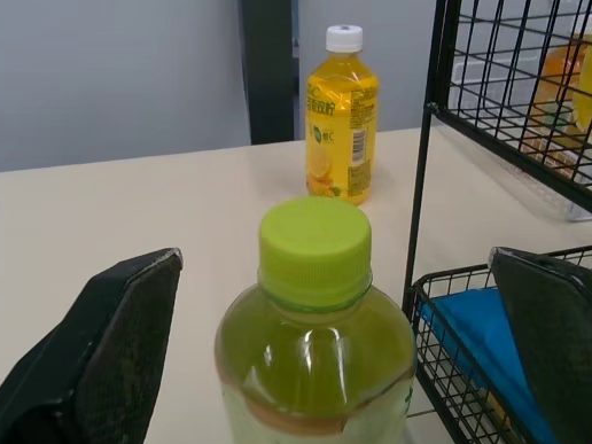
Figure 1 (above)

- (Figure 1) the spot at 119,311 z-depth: 6.9cm.
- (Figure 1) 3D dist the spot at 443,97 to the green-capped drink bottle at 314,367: 12.9cm.
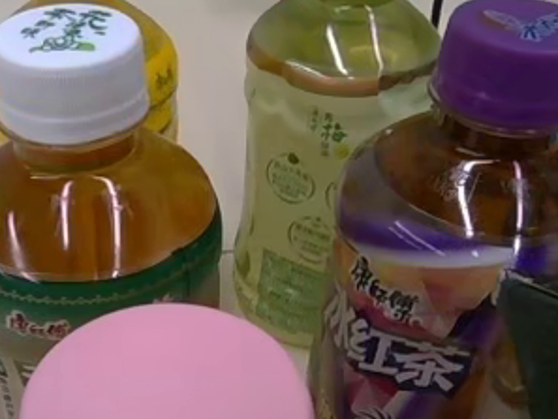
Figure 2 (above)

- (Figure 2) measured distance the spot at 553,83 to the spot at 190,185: 8.1cm.
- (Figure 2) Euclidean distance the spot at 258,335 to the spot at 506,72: 9.2cm.
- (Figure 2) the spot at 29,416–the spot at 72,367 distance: 0.7cm.
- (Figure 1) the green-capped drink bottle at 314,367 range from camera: 12.1cm.
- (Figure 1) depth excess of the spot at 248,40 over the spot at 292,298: 51.0cm.
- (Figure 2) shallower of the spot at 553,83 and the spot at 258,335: The spot at 258,335.
